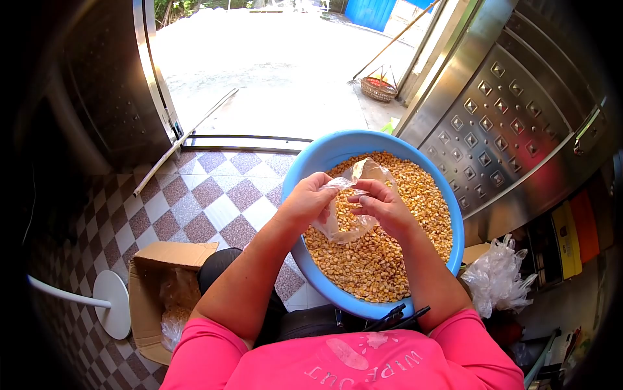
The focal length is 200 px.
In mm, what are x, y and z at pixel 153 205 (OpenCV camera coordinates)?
(-854, 27, 735)

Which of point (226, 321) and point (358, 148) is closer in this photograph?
point (226, 321)

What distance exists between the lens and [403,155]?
0.523 metres

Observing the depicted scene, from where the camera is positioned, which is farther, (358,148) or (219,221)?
(219,221)

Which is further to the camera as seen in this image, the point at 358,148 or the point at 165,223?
the point at 165,223

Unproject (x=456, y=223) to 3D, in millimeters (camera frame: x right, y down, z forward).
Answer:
(356, 61, 440)

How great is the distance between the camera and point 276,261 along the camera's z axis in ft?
0.952

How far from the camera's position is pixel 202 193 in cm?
84.6

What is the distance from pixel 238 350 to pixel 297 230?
20.5 cm

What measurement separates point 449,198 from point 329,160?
0.351 meters

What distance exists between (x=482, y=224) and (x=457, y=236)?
42.9 cm

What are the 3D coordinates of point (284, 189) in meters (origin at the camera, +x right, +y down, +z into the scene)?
(-0.073, -0.020, 0.381)

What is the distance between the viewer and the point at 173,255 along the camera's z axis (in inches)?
18.15

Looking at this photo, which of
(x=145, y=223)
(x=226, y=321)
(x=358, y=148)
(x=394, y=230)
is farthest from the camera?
(x=145, y=223)

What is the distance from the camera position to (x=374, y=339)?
0.219m

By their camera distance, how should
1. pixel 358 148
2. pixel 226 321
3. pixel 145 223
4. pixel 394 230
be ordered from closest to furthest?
1. pixel 226 321
2. pixel 394 230
3. pixel 358 148
4. pixel 145 223

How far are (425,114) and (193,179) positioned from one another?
1.152m

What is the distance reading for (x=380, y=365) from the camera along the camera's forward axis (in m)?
0.171

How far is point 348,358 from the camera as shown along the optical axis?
19.7 centimetres

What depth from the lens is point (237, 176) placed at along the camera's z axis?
3.067ft

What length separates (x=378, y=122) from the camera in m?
1.677

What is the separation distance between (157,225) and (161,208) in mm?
88

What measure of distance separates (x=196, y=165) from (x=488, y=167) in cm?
134.6
